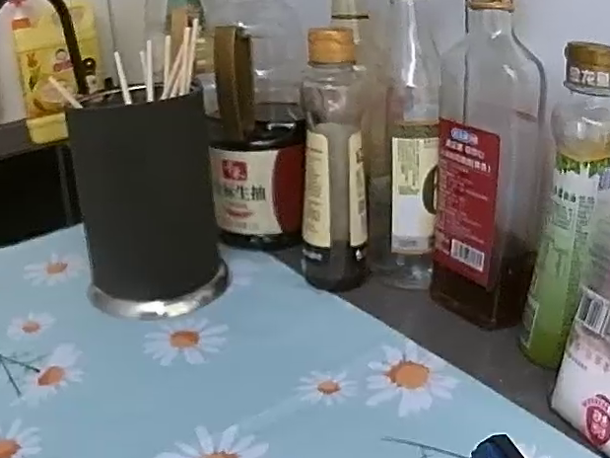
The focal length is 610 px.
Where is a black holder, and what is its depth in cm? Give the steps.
Position in the image: (144, 176)
Opposite edges: (80, 211), (211, 193)
Apparent size = √((211 - 80)² + (211 - 193)²) = 132 px
Real size ≈ 10.0 cm
Distance = focal length · real size / apparent size = 610 · 10.0 / 132 = 46.2 cm
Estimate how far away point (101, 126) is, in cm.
40.8
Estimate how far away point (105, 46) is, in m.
1.05
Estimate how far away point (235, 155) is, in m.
0.52
